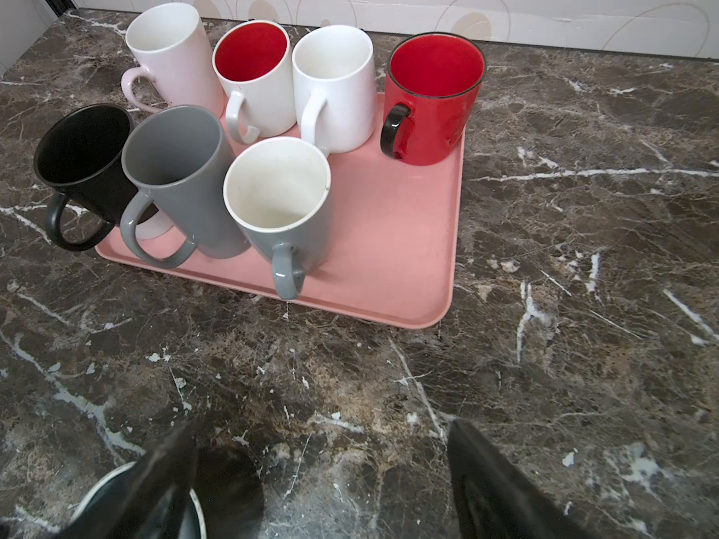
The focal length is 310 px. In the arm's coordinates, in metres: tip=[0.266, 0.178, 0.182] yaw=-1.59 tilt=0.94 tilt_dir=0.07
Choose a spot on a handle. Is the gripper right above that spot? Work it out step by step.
Handle: pixel (141, 201)
Spot straight below the gripper: (344, 432)
Error right in the picture ≈ -0.142 m
Error up in the picture ≈ 0.146 m
Picture right, in the arm's axes = (cos(yaw), sin(yaw)) = (cos(-1.59), sin(-1.59)) = (-0.019, -1.000)
Picture up, in the arm's axes = (-sin(yaw), cos(yaw)) = (1.000, -0.019)
Move = error right × picture right + error up × picture up = -0.142 × (-0.019, -1.000) + 0.146 × (1.000, -0.019) = (0.149, 0.139) m
Goal = tip + move = (0.266, 0.178) + (0.149, 0.139) = (0.415, 0.317) m
Length of the move = √(0.149² + 0.139²) = 0.204 m
Lined up (within 0.02 m)? 0.204 ≥ 0.02, so no
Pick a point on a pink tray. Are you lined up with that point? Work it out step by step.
Pink tray: pixel (383, 279)
Spot straight below the gripper: (344, 432)
Error right in the picture ≈ 0.042 m
Error up in the picture ≈ 0.122 m
Picture right, in the arm's axes = (cos(yaw), sin(yaw)) = (cos(-1.59), sin(-1.59)) = (-0.019, -1.000)
Picture up, in the arm's axes = (-sin(yaw), cos(yaw)) = (1.000, -0.019)
Move = error right × picture right + error up × picture up = 0.042 × (-0.019, -1.000) + 0.122 × (1.000, -0.019) = (0.121, -0.044) m
Goal = tip + move = (0.266, 0.178) + (0.121, -0.044) = (0.387, 0.134) m
Length of the move = √(0.121² + (-0.044)²) = 0.129 m
Lined up (within 0.02 m)? 0.129 ≥ 0.02, so no
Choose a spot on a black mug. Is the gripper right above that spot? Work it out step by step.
Black mug: pixel (77, 156)
Spot straight below the gripper: (344, 432)
Error right in the picture ≈ -0.246 m
Error up in the picture ≈ 0.226 m
Picture right, in the arm's axes = (cos(yaw), sin(yaw)) = (cos(-1.59), sin(-1.59)) = (-0.019, -1.000)
Picture up, in the arm's axes = (-sin(yaw), cos(yaw)) = (1.000, -0.019)
Move = error right × picture right + error up × picture up = -0.246 × (-0.019, -1.000) + 0.226 × (1.000, -0.019) = (0.231, 0.242) m
Goal = tip + move = (0.266, 0.178) + (0.231, 0.242) = (0.497, 0.420) m
Length of the move = √(0.231² + 0.242²) = 0.335 m
Lined up (within 0.02 m)? 0.335 ≥ 0.02, so no
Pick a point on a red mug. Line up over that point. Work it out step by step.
Red mug: pixel (434, 64)
Spot straight below the gripper: (344, 432)
Error right in the picture ≈ 0.108 m
Error up in the picture ≈ 0.312 m
Picture right, in the arm's axes = (cos(yaw), sin(yaw)) = (cos(-1.59), sin(-1.59)) = (-0.019, -1.000)
Picture up, in the arm's axes = (-sin(yaw), cos(yaw)) = (1.000, -0.019)
Move = error right × picture right + error up × picture up = 0.108 × (-0.019, -1.000) + 0.312 × (1.000, -0.019) = (0.310, -0.114) m
Goal = tip + move = (0.266, 0.178) + (0.310, -0.114) = (0.576, 0.064) m
Length of the move = √(0.310² + (-0.114)²) = 0.330 m
Lined up before moving (within 0.02 m)? 0.330 ≥ 0.02, so no
